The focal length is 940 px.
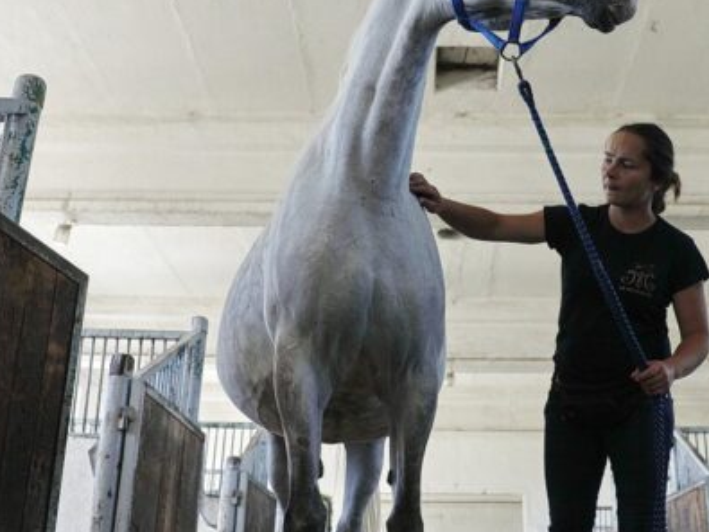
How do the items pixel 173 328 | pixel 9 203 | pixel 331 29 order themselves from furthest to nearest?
pixel 173 328 > pixel 331 29 > pixel 9 203

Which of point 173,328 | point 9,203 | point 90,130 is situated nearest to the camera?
point 9,203

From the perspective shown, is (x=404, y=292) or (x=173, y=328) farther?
(x=173, y=328)

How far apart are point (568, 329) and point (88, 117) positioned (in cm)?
532

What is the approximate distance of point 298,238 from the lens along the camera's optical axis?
1.83 metres

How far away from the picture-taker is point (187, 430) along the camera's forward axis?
4.50 meters

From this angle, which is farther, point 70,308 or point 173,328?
point 173,328

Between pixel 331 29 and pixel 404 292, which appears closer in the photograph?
pixel 404 292

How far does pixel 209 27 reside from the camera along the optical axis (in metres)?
5.66

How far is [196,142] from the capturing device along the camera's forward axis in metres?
6.59

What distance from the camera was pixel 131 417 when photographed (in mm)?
3771

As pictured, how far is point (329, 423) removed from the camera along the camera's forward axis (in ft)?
6.86

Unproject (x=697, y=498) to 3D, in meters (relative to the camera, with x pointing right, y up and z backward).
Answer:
(2.15, -1.47, -5.71)

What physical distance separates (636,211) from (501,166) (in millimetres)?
4381

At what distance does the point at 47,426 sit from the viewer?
2.18 m

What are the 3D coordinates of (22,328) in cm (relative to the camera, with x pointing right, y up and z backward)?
(-70, -13, -213)

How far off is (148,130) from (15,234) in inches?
182

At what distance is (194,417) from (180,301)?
5947 mm

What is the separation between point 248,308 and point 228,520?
133 inches

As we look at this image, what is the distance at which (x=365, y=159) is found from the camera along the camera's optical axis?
5.98 feet

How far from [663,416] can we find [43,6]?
482 centimetres

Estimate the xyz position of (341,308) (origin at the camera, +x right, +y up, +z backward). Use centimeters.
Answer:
(-2, -8, -174)

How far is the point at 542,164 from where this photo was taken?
6.32m
